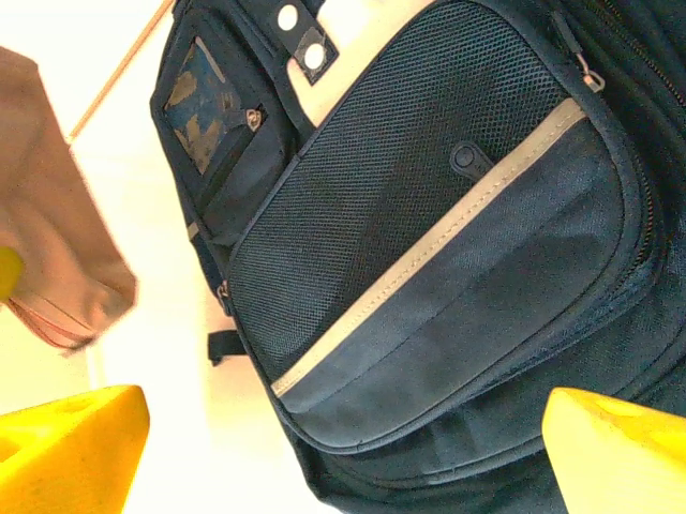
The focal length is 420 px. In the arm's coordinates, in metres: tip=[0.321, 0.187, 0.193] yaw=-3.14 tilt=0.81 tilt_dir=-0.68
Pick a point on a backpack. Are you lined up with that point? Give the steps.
Backpack: at (432, 197)
Where the gripper would land if it went straight down: (499, 341)
Gap right in the image ≈ -0.026 m
Gap up in the image ≈ 0.060 m
Image right, in the arm's axes = (cos(yaw), sin(yaw)) = (cos(-3.14), sin(-3.14)) = (-1.000, -0.002)
Image up, in the arm's axes = (-sin(yaw), cos(yaw)) = (0.002, -1.000)
Move = gap right × image right + gap up × image up = -0.026 × (-1.000, -0.002) + 0.060 × (0.002, -1.000) = (0.026, -0.060) m
Target = tip + move = (0.321, 0.187) + (0.026, -0.060) = (0.347, 0.127) m
Distance to move = √(0.026² + (-0.060)²) = 0.065 m
Lined up (within 0.02 m)? 0.065 ≥ 0.02, so no
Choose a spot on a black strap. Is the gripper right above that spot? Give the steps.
Black strap: at (225, 343)
Where the gripper would land if it went straight down: (499, 341)
Gap right in the image ≈ -0.292 m
Gap up in the image ≈ -0.050 m
Image right, in the arm's axes = (cos(yaw), sin(yaw)) = (cos(-3.14), sin(-3.14)) = (-1.000, -0.002)
Image up, in the arm's axes = (-sin(yaw), cos(yaw)) = (0.002, -1.000)
Move = gap right × image right + gap up × image up = -0.292 × (-1.000, -0.002) + (-0.050) × (0.002, -1.000) = (0.292, 0.051) m
Target = tip + move = (0.321, 0.187) + (0.292, 0.051) = (0.613, 0.238) m
Distance to move = √(0.292² + 0.051²) = 0.296 m
Lined up (within 0.02 m)? 0.296 ≥ 0.02, so no
